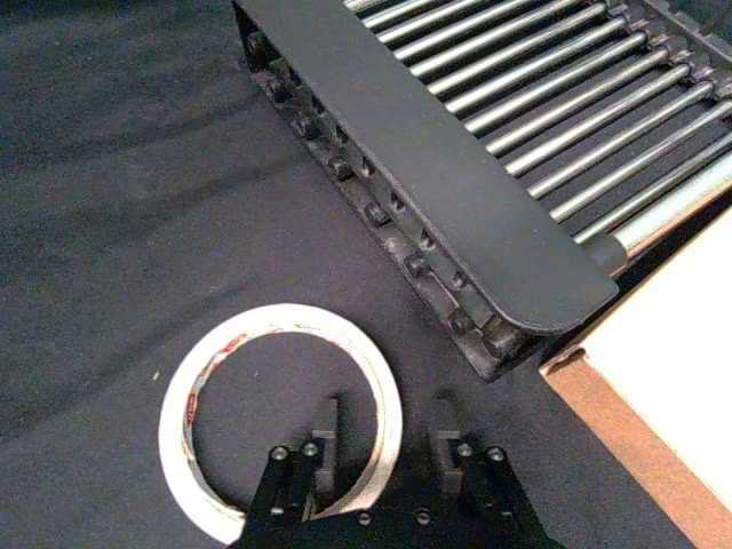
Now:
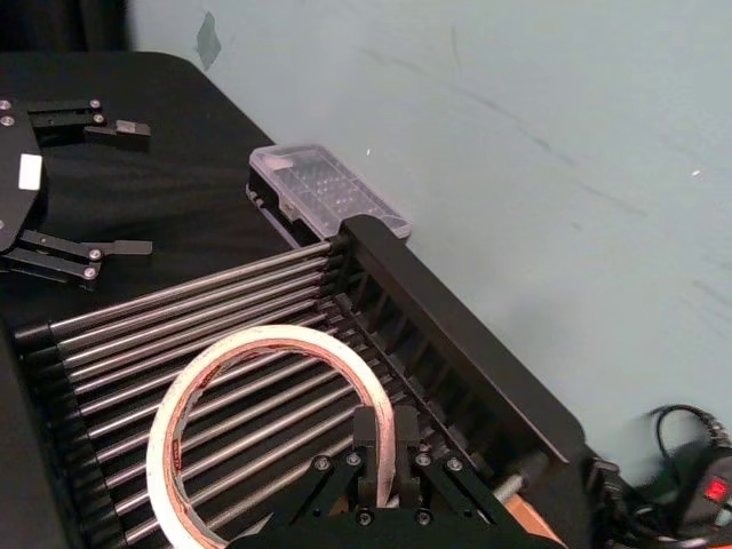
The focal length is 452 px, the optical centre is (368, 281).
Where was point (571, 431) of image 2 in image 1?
out of view
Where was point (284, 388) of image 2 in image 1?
[520, 37]
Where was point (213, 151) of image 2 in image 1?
out of view
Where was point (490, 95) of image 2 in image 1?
out of view
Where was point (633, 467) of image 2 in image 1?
out of view
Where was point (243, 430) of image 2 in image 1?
[487, 75]
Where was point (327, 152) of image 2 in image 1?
out of view
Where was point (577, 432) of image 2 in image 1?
out of view
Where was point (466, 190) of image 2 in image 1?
out of view
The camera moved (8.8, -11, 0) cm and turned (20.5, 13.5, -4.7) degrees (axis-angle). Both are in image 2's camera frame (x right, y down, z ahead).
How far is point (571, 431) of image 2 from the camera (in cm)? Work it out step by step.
In image 1: out of view, so can't triangulate
Estimated depth ~ 25.2 cm
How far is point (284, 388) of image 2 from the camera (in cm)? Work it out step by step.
In image 1: (520, 37)
Lens distortion: small
With the camera's turn undone = (520, 37) rotated by (-20.5, -13.5, 4.7) degrees = (408, 232)
Shift in y = 232 - 388 = -156 px
Pixels from centre = 232 - 281 = -49 px
Depth = (focal length * move down - pixels from centre * move ahead) / shift = (452 * (-11) - (-49) * 0) / (-156) = (-4972 - 0) / (-156) = -4972 / (-156) = 31.9 cm
